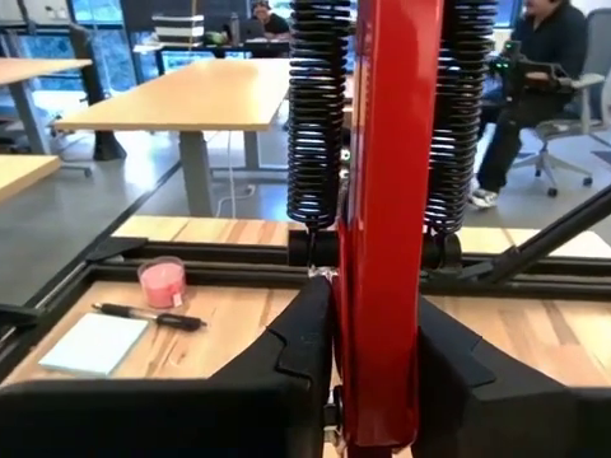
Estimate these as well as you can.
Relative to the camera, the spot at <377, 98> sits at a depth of 2.7 inches.
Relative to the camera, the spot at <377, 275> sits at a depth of 2.8 inches.
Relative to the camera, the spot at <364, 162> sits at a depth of 2.8 inches.
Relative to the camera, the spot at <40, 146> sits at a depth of 109.1 inches.
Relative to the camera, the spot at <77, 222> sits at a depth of 94.4 inches.
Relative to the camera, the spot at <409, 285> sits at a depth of 2.9 inches.
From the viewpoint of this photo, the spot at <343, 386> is 3.1 inches away.
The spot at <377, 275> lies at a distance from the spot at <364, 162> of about 0.8 inches.
